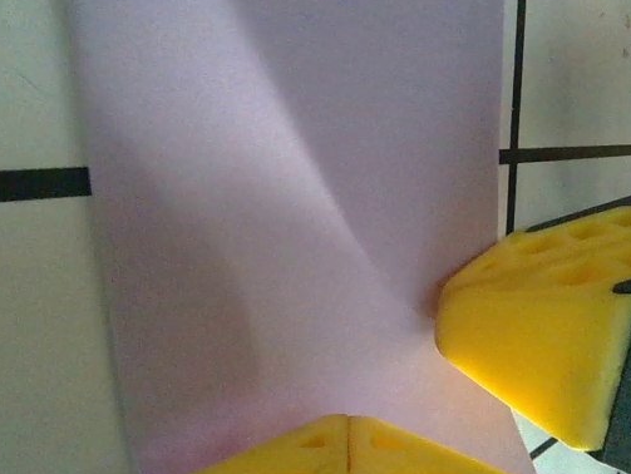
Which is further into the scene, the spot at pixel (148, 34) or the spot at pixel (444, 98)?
spot at pixel (444, 98)
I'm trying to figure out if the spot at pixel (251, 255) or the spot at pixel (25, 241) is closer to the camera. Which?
spot at pixel (25, 241)
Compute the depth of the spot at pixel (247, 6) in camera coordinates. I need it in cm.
8.2
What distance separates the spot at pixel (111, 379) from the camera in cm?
7.7
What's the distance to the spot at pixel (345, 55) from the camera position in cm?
9.5
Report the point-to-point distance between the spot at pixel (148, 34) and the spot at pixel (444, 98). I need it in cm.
6.6
